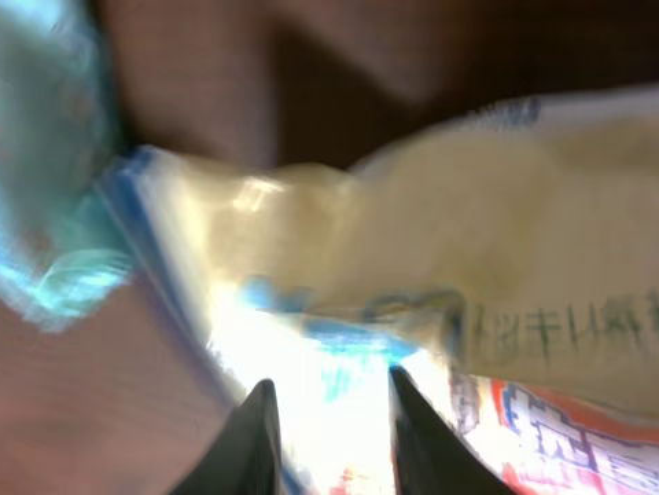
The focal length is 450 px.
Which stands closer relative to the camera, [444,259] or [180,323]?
[444,259]

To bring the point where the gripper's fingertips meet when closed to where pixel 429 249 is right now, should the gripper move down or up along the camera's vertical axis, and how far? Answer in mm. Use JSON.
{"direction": "up", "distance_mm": 34}

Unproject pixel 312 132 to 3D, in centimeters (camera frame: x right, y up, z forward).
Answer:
(-0.5, 3.1, 11.9)

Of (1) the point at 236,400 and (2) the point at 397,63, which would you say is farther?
(1) the point at 236,400

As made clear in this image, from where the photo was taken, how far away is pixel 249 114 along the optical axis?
12.1 centimetres

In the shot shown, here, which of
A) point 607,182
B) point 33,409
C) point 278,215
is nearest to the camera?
point 607,182

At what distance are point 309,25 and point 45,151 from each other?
0.073m

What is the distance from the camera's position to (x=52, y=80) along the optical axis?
0.365 ft

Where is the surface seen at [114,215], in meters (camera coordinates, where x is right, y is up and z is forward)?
(-0.059, 0.009, 0.120)

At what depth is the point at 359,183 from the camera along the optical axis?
4.57 inches

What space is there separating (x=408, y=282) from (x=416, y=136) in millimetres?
36

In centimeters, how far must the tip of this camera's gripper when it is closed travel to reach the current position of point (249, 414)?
2.3

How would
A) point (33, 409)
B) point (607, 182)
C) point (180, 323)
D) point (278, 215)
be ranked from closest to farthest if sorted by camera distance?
1. point (607, 182)
2. point (278, 215)
3. point (180, 323)
4. point (33, 409)

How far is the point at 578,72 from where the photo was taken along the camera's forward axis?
97 mm

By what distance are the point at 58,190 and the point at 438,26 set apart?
0.101 metres

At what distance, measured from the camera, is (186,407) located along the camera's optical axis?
0.586 ft

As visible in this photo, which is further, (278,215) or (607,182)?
(278,215)

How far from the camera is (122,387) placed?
0.610 ft

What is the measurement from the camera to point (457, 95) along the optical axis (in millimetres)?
105

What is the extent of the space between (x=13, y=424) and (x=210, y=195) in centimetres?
19.7

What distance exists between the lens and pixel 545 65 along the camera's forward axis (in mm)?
98

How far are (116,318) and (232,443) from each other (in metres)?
0.124

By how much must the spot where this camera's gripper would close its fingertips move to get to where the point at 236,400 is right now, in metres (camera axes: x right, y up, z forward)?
(-0.032, -0.024, 0.074)

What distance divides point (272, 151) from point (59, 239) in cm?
6.0

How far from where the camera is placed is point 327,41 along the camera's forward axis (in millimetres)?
108

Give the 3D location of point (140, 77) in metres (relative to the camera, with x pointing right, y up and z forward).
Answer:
(-0.054, 0.049, 0.126)

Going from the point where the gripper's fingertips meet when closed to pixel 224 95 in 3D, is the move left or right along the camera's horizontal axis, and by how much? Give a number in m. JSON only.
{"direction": "left", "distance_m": 0.026}
